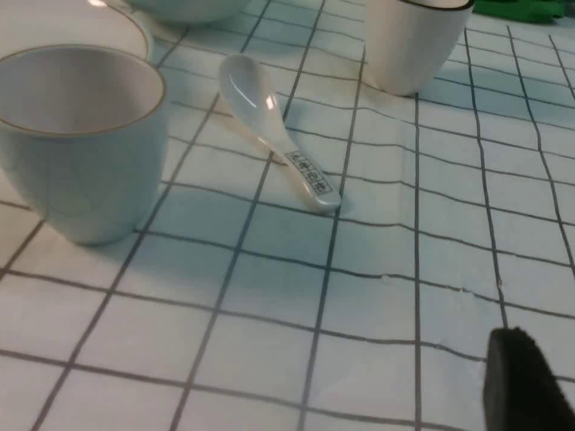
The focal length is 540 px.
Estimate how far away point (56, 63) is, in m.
0.248
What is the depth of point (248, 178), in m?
0.326
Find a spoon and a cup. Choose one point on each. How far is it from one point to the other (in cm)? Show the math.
Spoon: pixel (246, 88), depth: about 36.4 cm
Cup: pixel (70, 97), depth: about 25.7 cm
Offset across the image: about 6.6 cm
Depth offset = 36.4 - 25.7 = 10.7 cm
Straight-line distance = sqrt(offset across the image^2 + depth offset^2) = sqrt(6.6^2 + 10.7^2) = 12.6 cm
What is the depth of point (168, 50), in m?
0.412
